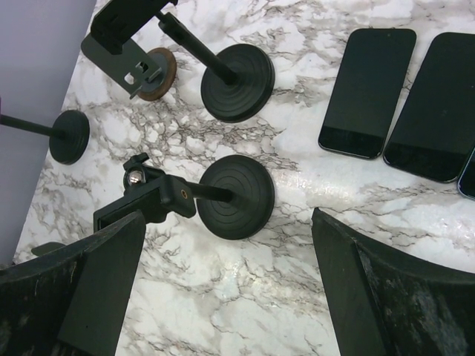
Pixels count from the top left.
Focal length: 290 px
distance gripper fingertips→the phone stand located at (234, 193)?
The phone stand located at (234, 193) is 225 mm away.

